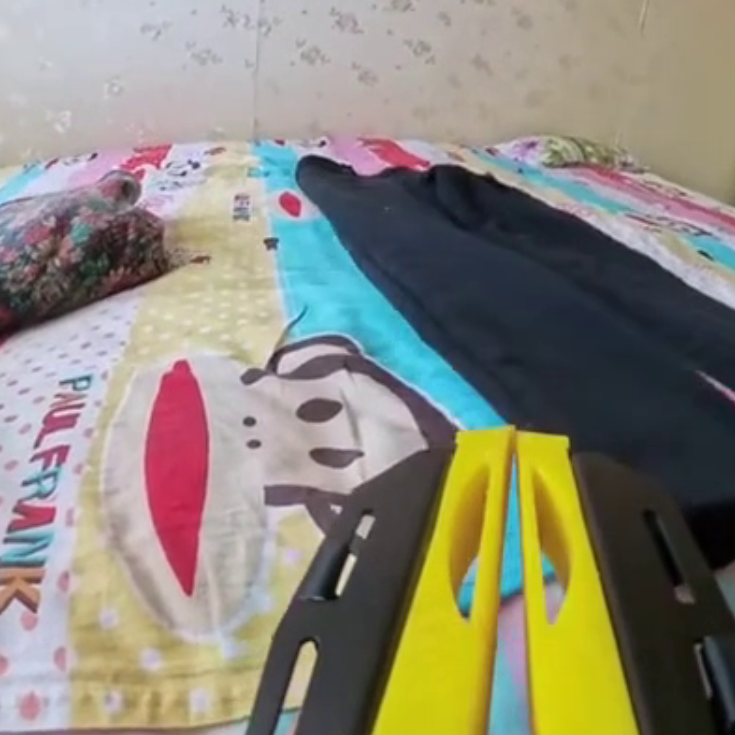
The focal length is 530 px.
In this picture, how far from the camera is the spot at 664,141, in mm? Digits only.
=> 2060
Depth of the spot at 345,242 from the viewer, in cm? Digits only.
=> 70.3
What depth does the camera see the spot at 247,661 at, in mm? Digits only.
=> 204
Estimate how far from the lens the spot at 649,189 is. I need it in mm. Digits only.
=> 1542
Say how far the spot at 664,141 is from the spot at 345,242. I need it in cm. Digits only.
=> 209.5
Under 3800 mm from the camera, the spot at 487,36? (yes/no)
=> yes
